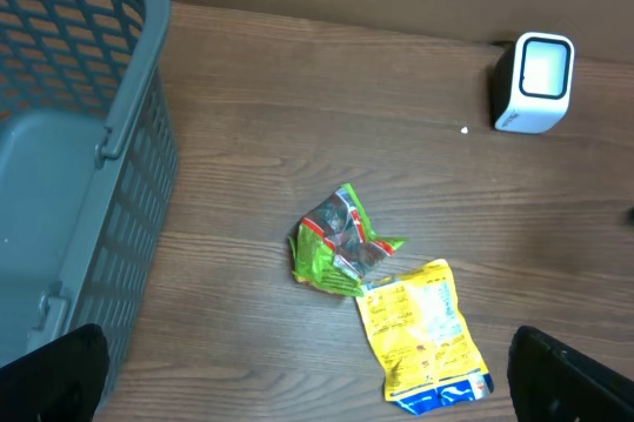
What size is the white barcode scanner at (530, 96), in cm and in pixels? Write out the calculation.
Physical span ≈ 14.3 cm
Opposite edges: (526, 133), (537, 33)
Apparent span = √((537 - 526)² + (133 - 33)²) = 101 px
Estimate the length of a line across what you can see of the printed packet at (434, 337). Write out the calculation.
Physical span ≈ 12.4 cm
Opposite edges: (377, 358), (466, 326)
Apparent span = √((466 - 377)² + (358 - 326)²) = 95 px
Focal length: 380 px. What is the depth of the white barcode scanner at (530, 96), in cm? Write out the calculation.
Depth = focal length × physical span / apparent span = 380 × 14.3 / 101 = 53.8 cm
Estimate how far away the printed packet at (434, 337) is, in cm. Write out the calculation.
Depth = focal length × physical span / apparent span = 380 × 12.4 / 95 = 49.6 cm
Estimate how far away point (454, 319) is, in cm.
49.5
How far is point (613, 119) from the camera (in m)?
0.625
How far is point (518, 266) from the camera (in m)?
0.538
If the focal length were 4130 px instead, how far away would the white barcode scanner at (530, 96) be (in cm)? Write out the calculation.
Depth = focal length × physical span / apparent span = 4130 × 14.3 / 101 = 584.7 cm
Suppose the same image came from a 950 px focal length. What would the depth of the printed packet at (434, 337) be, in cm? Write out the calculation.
Depth = focal length × physical span / apparent span = 950 × 12.4 / 95 = 124.0 cm
